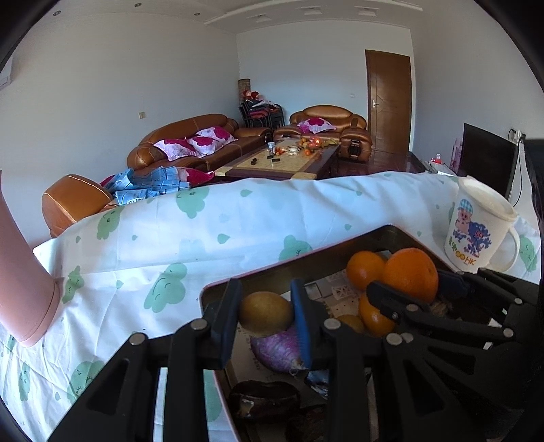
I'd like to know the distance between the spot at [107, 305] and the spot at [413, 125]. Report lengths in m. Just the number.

4.60

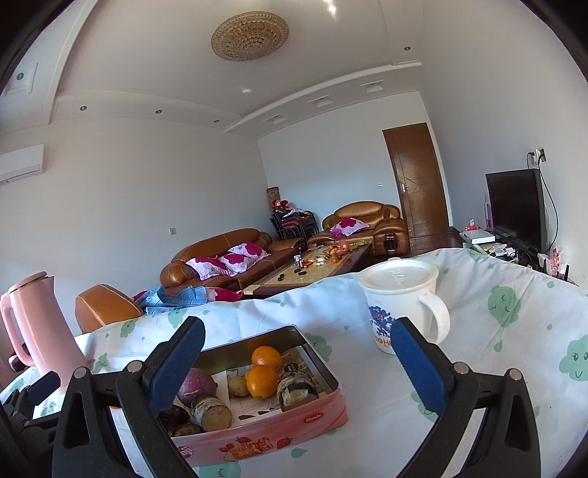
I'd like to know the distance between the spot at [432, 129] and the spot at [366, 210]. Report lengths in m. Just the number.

2.13

